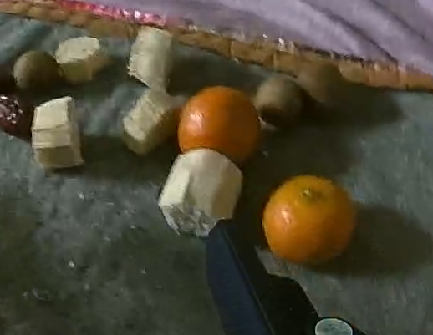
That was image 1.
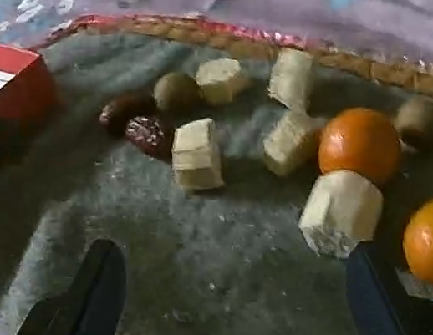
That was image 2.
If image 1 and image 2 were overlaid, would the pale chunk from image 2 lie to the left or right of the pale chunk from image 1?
right
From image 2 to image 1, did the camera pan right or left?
right
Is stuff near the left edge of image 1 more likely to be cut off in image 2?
no
